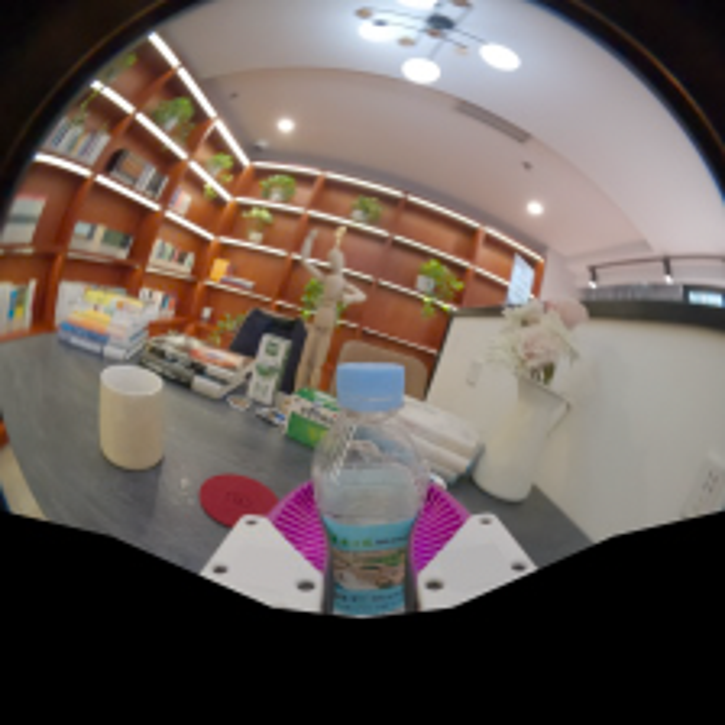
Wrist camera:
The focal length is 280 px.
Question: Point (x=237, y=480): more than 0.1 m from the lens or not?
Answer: yes

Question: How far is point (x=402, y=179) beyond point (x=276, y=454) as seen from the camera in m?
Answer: 1.82

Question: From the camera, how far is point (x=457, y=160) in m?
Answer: 1.65

